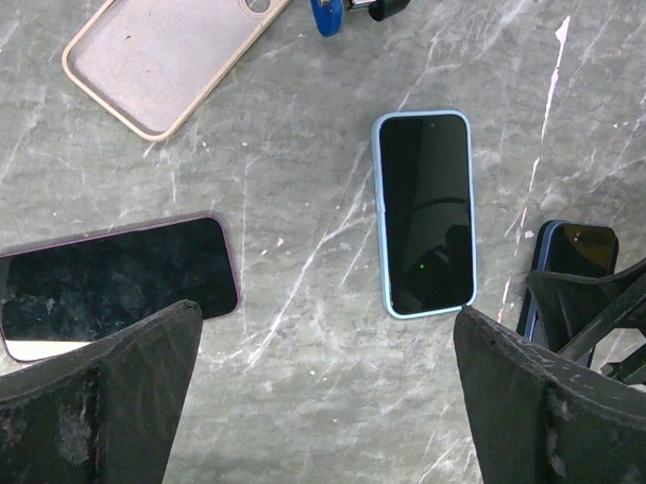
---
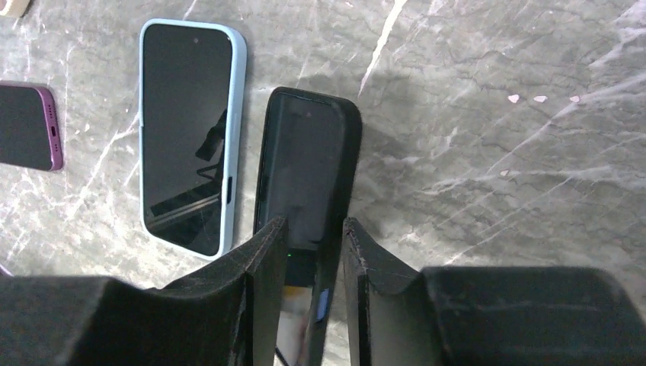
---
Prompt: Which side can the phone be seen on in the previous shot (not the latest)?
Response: Right

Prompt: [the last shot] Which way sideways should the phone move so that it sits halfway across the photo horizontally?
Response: Right

